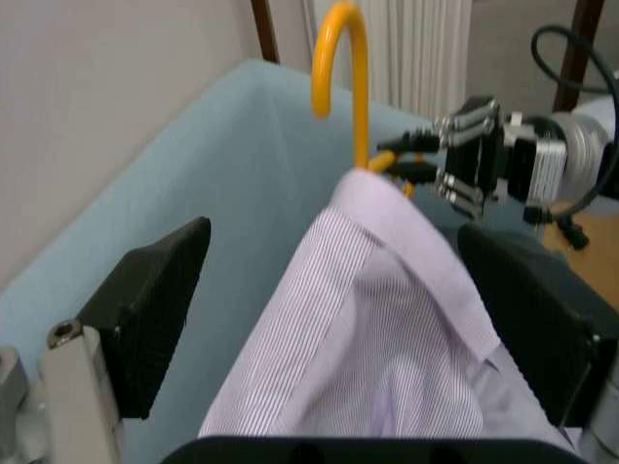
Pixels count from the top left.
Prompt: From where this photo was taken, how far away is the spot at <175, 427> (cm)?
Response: 57.0 cm

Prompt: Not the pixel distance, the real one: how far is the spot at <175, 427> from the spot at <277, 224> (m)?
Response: 0.409 m

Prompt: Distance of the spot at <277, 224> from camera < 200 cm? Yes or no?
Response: yes

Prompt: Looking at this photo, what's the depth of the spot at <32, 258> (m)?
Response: 0.414 m

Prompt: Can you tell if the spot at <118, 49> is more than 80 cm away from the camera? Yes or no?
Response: no

